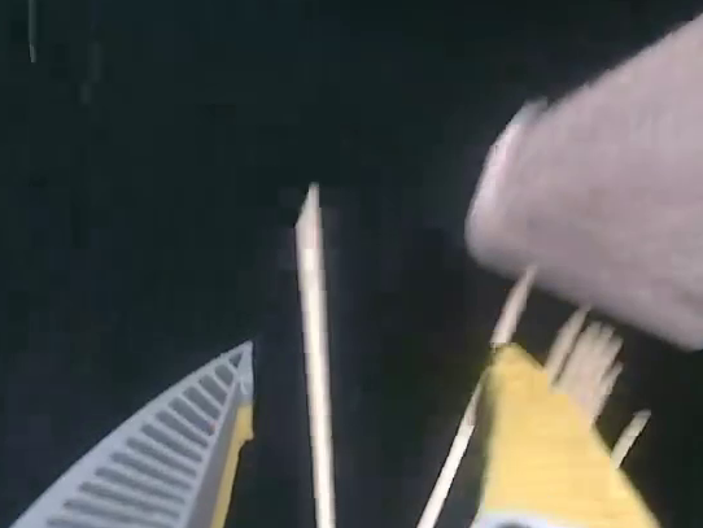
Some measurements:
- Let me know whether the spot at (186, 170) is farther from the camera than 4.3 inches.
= Yes.
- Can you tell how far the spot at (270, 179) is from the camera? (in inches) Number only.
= 9.6
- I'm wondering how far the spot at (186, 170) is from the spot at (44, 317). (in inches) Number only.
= 3.1
